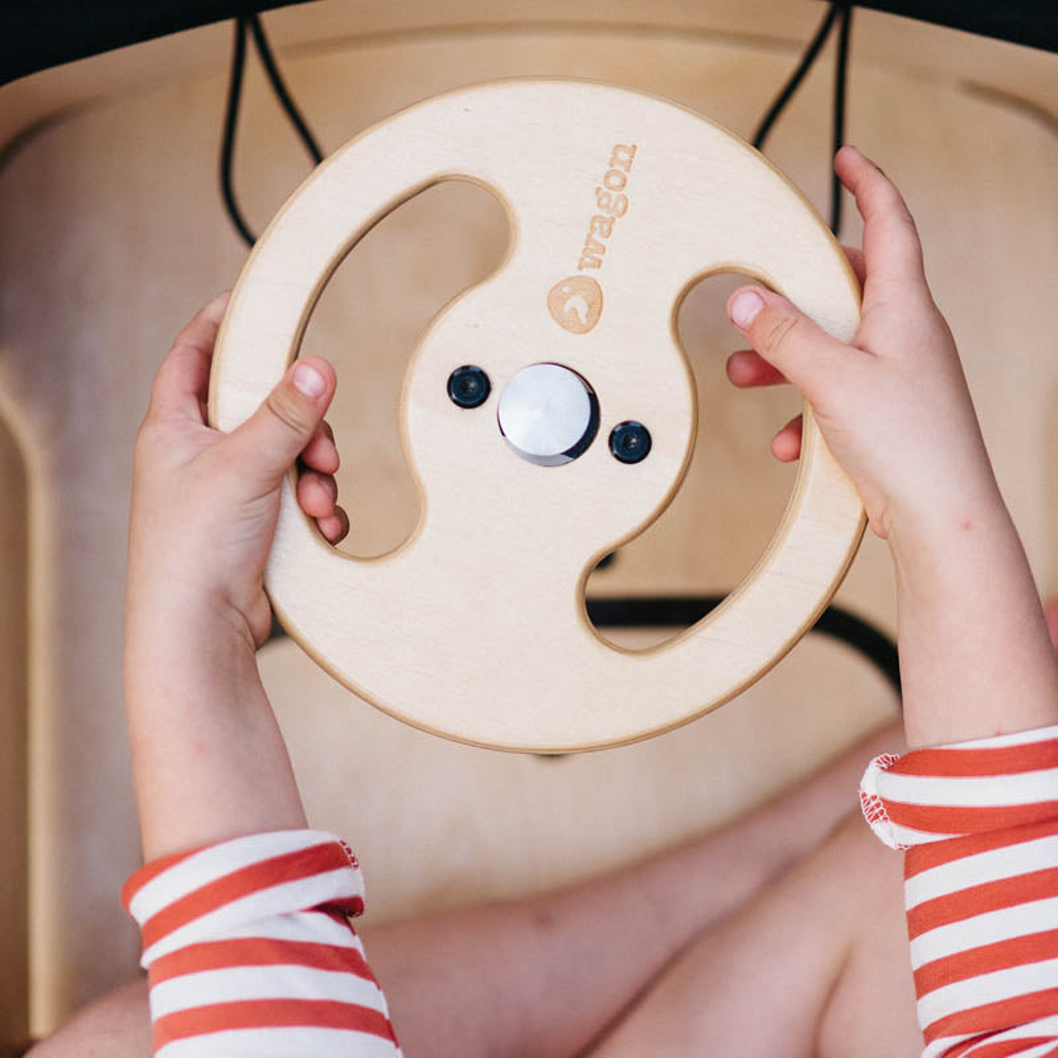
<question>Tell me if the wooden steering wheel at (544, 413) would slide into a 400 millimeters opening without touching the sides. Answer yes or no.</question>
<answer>yes</answer>
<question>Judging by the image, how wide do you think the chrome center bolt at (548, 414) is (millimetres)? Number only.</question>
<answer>29</answer>
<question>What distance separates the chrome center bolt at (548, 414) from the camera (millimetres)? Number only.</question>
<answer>488</answer>
